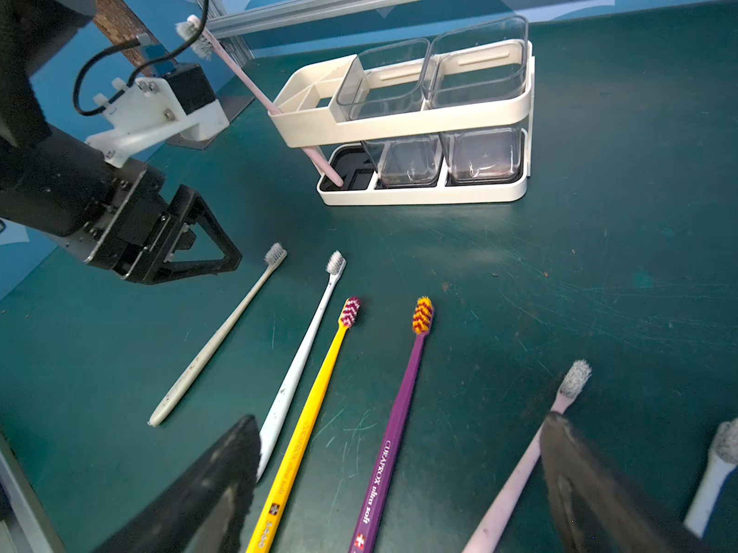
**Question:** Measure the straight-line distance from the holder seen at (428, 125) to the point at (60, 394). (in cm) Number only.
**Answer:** 45.4

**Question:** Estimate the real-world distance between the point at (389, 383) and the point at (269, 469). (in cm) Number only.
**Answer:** 10.4

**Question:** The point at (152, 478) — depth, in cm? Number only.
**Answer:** 27.2

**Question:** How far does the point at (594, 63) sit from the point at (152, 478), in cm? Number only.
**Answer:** 59.2

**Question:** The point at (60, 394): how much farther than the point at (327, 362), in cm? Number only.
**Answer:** 10.3

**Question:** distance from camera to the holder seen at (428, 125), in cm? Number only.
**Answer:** 24.2

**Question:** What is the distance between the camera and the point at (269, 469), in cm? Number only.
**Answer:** 24.1

